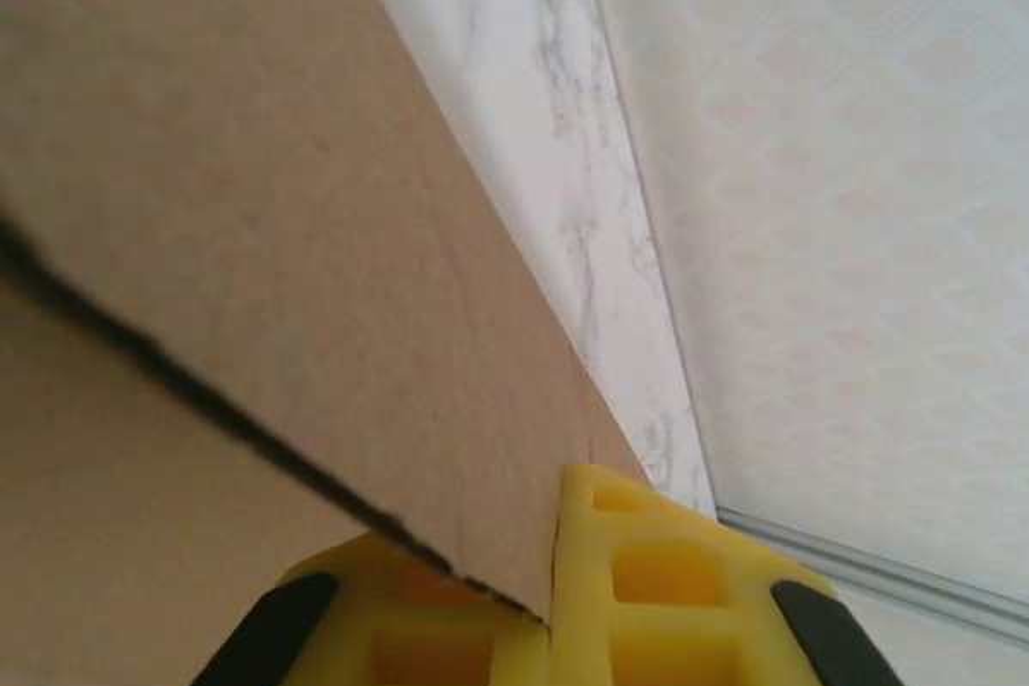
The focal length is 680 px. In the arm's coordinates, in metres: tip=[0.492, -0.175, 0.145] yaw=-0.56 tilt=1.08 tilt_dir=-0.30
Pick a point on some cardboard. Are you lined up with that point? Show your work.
Cardboard: at (237, 186)
Going straight down, the gripper lands at: (71, 340)
Offset right in the picture ≈ -0.040 m (as if seen from straight overhead; perspective puts the point's pixel right of the landing spot)
Offset up in the picture ≈ 0.048 m
Picture right, in the arm's axes = (cos(yaw), sin(yaw)) = (cos(-0.56), sin(-0.56)) = (0.847, -0.531)
Picture up, in the arm's axes = (-sin(yaw), cos(yaw)) = (0.531, 0.847)
Move = offset right × picture right + offset up × picture up = -0.040 × (0.847, -0.531) + 0.048 × (0.531, 0.847) = (-0.008, 0.062) m
Goal = tip + move = (0.492, -0.175) + (-0.008, 0.062) = (0.484, -0.113) m
Length of the move = √((-0.008)² + 0.062²) = 0.063 m
Lined up (within 0.02 m)? 0.063 ≥ 0.02, so no
